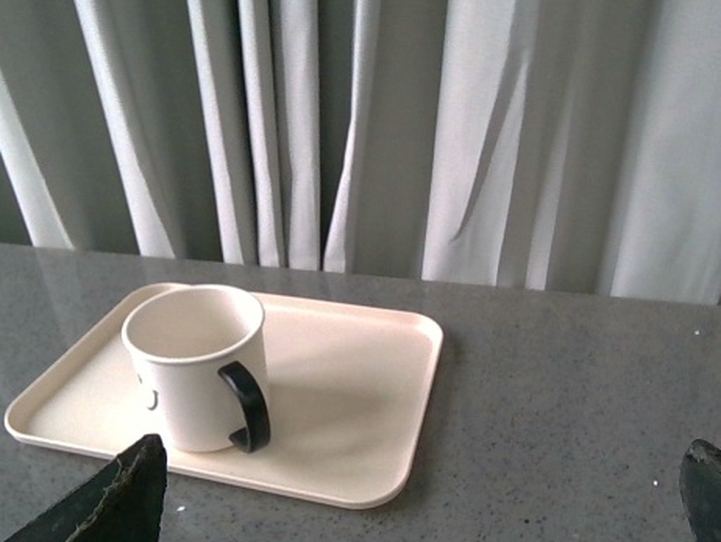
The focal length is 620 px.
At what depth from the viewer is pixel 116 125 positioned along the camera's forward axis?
0.637 meters

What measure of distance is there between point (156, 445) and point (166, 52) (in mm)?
602

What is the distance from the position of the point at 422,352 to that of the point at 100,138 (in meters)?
0.424

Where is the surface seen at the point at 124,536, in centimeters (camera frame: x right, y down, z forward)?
(-3.2, 3.6, 8.2)

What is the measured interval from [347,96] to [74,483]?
15.41 inches

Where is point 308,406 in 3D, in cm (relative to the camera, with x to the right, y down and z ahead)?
(-4.0, 10.6, 47.7)

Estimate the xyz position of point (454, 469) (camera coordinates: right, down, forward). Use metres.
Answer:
(0.065, 0.137, 0.420)

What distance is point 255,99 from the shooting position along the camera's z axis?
58.9 centimetres

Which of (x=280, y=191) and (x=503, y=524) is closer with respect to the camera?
(x=503, y=524)

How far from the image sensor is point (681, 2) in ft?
1.586

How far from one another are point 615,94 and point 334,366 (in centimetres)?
33.8

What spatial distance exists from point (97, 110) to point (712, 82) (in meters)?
0.582

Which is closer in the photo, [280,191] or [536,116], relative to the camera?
[536,116]

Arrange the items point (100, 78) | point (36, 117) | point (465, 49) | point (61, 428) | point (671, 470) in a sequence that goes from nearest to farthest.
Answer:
1. point (671, 470)
2. point (61, 428)
3. point (465, 49)
4. point (100, 78)
5. point (36, 117)

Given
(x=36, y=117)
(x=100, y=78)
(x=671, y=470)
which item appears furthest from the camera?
(x=36, y=117)

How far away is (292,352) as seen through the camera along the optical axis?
0.544 metres

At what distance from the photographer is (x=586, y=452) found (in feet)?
1.416

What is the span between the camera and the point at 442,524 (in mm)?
379

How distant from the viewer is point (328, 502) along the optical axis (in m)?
0.392

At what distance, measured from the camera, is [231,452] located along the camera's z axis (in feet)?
1.429

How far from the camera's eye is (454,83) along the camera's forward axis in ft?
1.750

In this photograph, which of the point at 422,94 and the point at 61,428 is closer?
the point at 61,428

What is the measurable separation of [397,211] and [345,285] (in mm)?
93
